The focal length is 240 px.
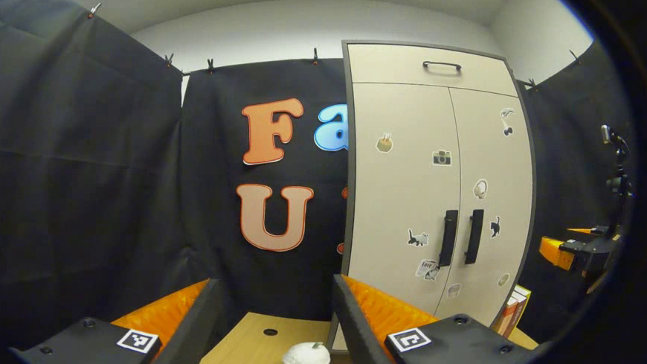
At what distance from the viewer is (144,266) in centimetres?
66.1

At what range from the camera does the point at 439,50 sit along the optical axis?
55.4 cm

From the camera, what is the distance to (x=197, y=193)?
0.98 meters

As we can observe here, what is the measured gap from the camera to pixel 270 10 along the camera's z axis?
6.296ft

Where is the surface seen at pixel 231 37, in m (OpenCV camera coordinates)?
(-0.866, -1.712, 1.908)

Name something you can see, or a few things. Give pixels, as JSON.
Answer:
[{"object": "small white lidded cup", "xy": [306, 361]}]

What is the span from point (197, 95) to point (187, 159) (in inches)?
15.87

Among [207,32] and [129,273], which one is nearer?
[129,273]

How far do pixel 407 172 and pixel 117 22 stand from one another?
12.328 ft

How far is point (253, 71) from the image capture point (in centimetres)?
106.6

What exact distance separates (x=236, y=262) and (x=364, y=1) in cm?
295.7

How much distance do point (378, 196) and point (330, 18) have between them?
90.99 inches

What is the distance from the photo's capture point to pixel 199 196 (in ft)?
3.23

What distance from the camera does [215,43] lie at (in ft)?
6.25

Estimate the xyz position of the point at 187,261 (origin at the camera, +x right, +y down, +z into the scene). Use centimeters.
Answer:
(-60.5, 43.2, 90.8)

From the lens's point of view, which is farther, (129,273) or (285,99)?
(285,99)

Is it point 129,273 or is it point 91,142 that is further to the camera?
point 129,273

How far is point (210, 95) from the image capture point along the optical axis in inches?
41.48
